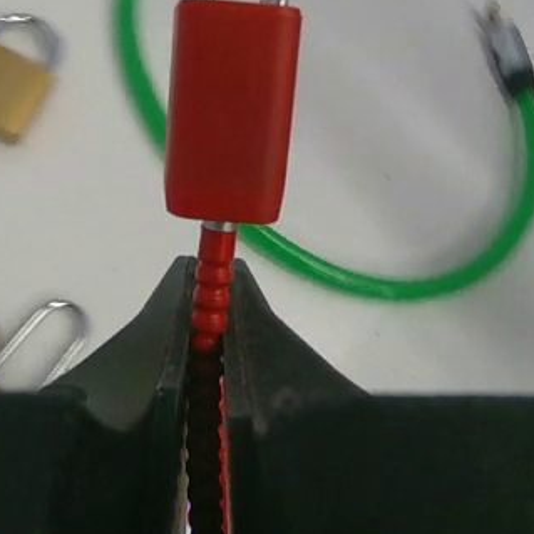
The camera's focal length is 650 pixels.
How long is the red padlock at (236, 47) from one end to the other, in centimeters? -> 3.1 centimeters
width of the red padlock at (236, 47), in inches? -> 0.7 inches
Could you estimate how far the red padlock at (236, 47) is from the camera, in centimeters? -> 9.0 centimeters
